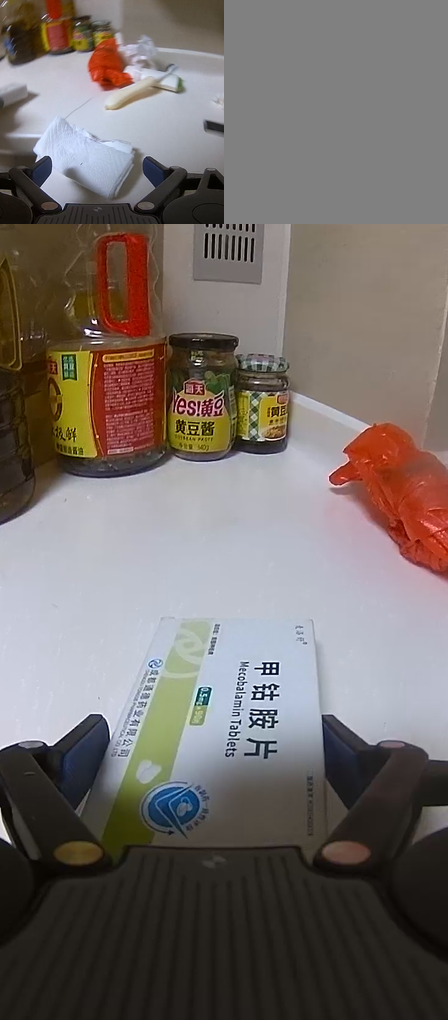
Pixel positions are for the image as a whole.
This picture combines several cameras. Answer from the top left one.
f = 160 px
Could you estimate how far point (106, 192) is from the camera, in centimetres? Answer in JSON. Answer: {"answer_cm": 14.6}
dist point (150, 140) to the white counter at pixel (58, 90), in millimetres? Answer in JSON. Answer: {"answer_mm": 214}
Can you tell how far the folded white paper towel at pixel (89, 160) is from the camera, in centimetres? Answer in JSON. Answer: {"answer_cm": 16.5}
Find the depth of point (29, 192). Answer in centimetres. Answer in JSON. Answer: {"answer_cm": 6.0}
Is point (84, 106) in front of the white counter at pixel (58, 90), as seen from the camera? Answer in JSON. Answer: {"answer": true}
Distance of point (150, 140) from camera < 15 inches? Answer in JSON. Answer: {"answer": true}
